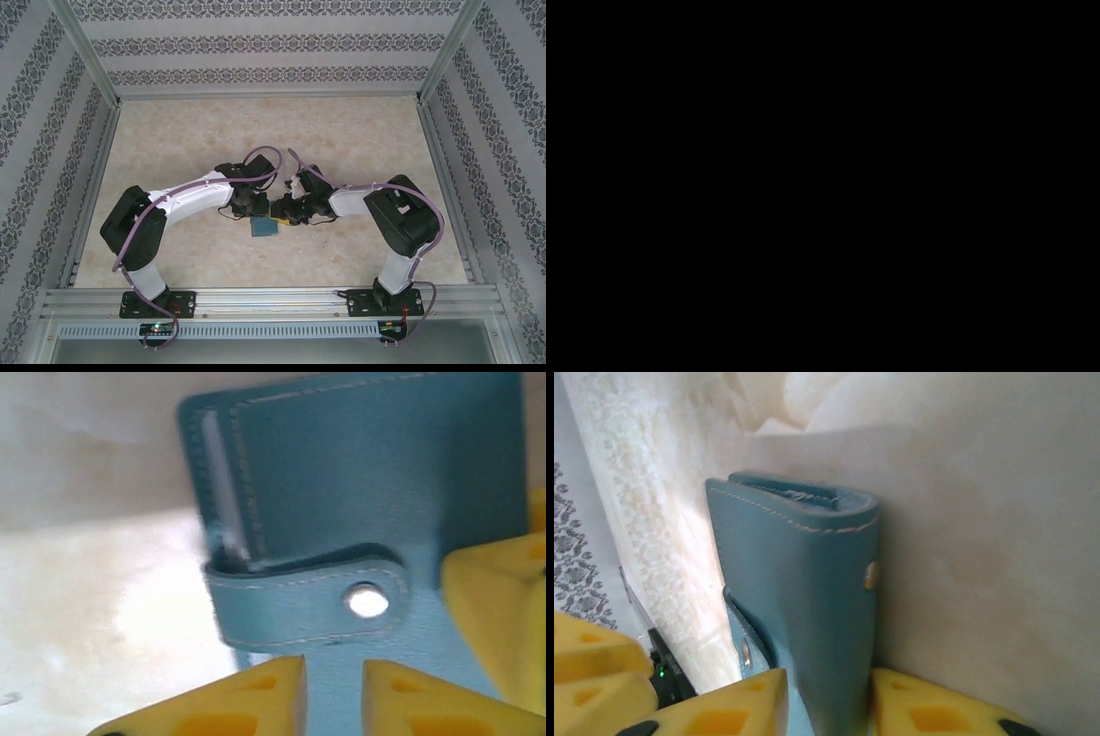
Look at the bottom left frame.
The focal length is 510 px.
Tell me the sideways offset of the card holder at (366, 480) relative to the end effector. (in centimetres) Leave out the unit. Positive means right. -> +0.7
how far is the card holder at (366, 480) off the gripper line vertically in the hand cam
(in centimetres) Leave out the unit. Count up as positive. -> +2.5
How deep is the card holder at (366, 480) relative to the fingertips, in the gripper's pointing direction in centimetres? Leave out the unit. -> 3.5
